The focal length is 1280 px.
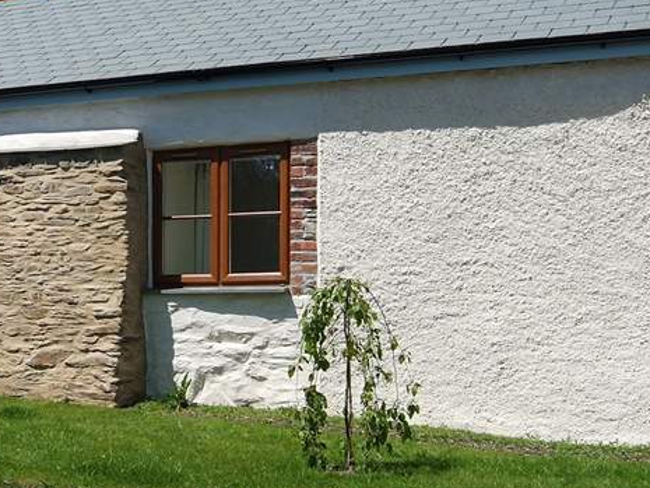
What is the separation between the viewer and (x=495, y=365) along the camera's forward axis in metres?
10.8

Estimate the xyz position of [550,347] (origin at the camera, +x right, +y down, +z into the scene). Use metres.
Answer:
(1.78, 0.83, 10.65)

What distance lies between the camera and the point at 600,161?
1058 cm

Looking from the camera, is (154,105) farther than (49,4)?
No

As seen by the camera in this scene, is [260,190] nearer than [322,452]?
No

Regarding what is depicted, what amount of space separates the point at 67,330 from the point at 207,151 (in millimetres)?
2132

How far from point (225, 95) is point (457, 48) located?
2.22 m

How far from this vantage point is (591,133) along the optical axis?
34.8 ft

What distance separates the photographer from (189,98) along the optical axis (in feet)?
39.0

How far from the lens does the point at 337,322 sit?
37.2 feet

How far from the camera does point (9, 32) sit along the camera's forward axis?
47.3ft

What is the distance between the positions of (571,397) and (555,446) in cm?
47

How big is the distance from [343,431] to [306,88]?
306 centimetres

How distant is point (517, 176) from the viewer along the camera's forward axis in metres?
10.8

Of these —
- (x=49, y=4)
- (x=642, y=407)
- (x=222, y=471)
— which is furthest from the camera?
(x=49, y=4)

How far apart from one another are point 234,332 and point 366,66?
2.65 metres

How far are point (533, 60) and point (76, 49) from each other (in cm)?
499

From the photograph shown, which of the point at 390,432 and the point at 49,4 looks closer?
the point at 390,432

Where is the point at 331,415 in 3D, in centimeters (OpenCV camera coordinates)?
(5, 149, 1125)

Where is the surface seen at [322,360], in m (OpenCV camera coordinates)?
(-0.03, 0.79, 8.77)

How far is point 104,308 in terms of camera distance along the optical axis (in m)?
11.6

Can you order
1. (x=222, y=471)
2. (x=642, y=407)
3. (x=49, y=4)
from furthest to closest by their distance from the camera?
1. (x=49, y=4)
2. (x=642, y=407)
3. (x=222, y=471)

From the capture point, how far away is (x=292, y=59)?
11390 mm
